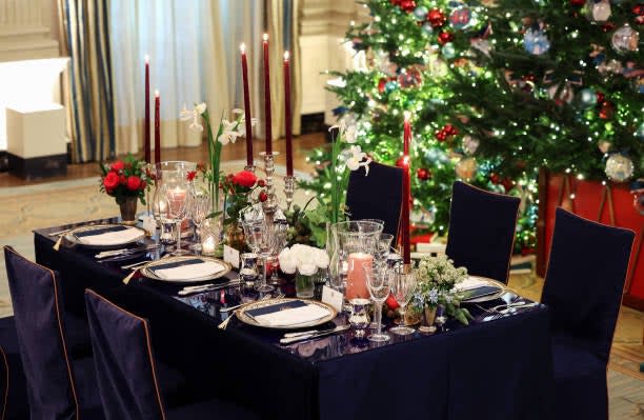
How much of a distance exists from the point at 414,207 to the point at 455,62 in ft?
2.62

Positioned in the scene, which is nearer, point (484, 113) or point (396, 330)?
point (396, 330)

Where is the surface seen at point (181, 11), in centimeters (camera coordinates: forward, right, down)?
(888, -117, -165)

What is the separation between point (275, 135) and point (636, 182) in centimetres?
508

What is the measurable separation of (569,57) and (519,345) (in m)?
2.12

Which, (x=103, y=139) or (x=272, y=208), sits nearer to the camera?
(x=272, y=208)

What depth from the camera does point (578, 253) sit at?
3.55 meters

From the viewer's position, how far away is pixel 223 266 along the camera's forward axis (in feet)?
11.5

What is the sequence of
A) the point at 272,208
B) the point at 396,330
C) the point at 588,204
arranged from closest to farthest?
the point at 396,330
the point at 272,208
the point at 588,204

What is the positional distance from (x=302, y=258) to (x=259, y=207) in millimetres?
378

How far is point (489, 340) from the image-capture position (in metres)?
3.03

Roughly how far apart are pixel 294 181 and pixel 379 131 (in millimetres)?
2193

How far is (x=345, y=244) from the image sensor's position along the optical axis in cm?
308

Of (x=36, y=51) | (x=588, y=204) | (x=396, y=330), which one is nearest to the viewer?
(x=396, y=330)

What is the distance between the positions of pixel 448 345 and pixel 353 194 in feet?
5.26

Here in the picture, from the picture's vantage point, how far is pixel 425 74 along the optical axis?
5730 millimetres

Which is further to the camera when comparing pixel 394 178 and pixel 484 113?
pixel 484 113

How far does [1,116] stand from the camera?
26.2 feet

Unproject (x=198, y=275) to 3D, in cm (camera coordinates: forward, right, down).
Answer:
(343, -40, 21)

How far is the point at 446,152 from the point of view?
224 inches

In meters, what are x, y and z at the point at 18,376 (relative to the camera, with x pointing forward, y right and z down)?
(3.56, -1.01, 0.55)

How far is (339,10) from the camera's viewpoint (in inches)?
366

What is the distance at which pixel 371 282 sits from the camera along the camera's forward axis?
285 cm
